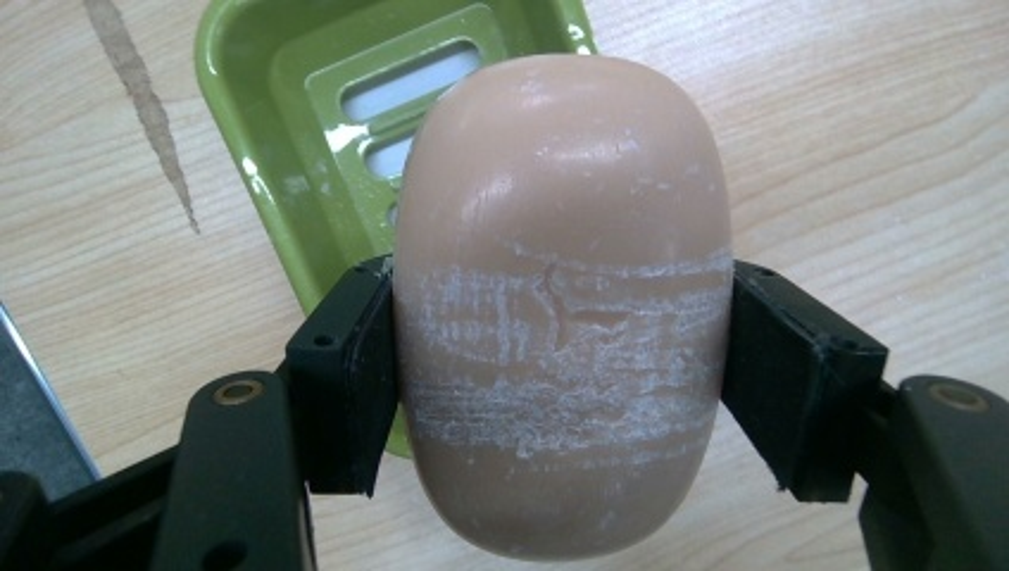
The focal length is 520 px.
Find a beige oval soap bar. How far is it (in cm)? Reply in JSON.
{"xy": [562, 281], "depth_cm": 6.9}
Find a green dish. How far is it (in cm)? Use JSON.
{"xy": [305, 63], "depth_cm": 14.7}
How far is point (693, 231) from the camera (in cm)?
7.2
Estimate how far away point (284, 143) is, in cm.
14.2
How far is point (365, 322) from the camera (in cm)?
7.6
